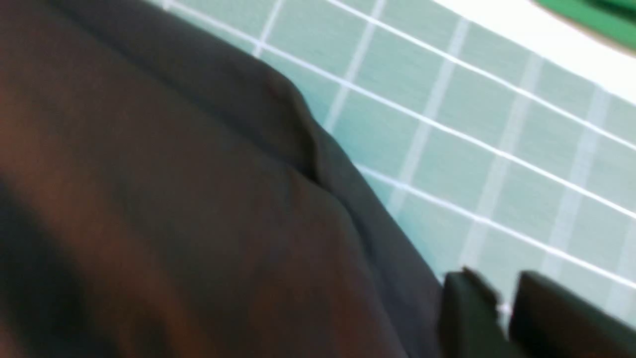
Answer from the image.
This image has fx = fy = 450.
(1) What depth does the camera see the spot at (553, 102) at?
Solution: Roughly 10.2 in.
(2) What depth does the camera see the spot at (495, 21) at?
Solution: Roughly 10.2 in.
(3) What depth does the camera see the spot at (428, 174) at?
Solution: Roughly 9.4 in.
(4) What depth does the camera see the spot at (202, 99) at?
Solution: Roughly 8.4 in.
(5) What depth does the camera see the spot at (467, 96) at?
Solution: Roughly 9.8 in.
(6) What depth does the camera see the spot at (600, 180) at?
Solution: Roughly 10.2 in.
